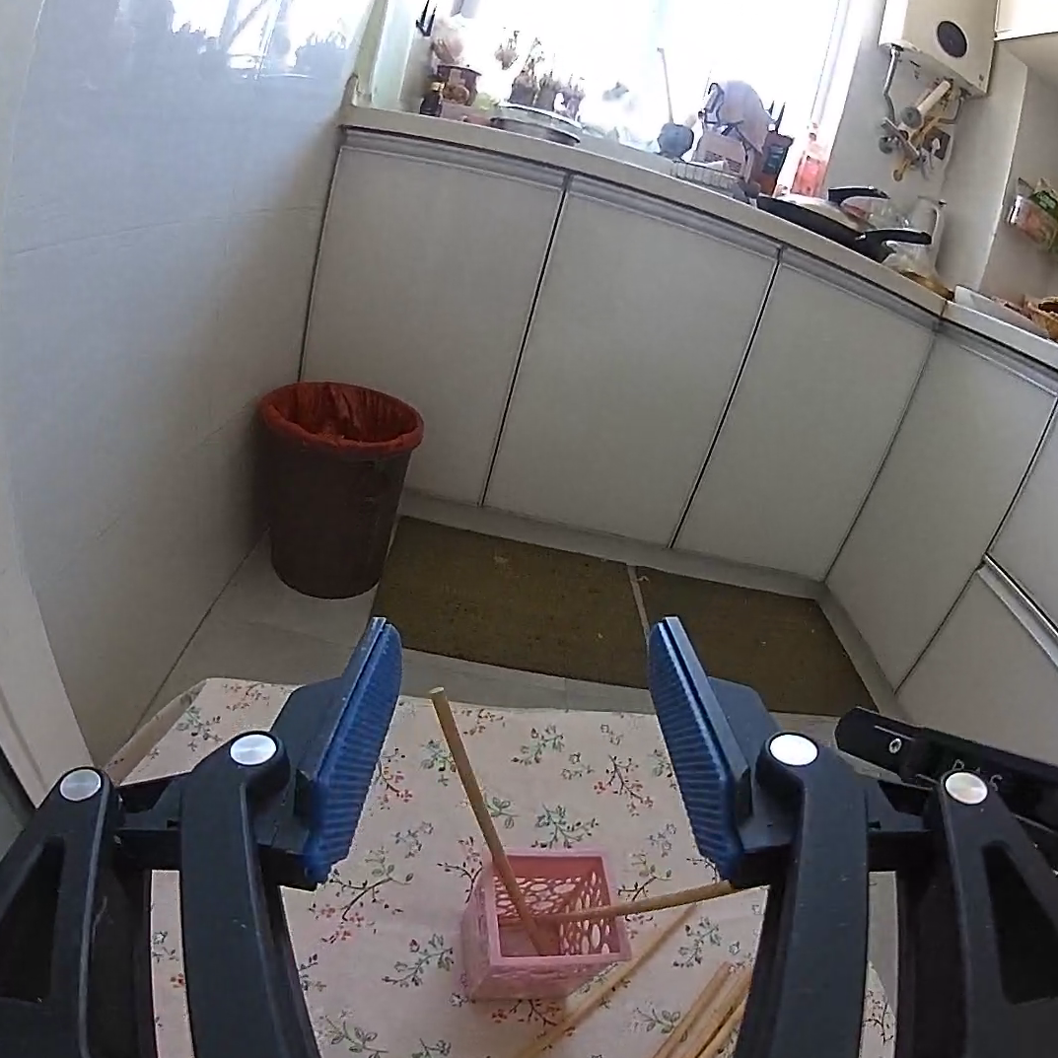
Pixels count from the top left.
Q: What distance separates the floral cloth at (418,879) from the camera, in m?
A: 0.359 metres
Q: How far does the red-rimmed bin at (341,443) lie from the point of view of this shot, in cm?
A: 83.0 centimetres
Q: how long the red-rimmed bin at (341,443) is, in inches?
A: 14.6 inches
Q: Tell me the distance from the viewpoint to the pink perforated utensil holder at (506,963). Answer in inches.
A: 9.4 inches
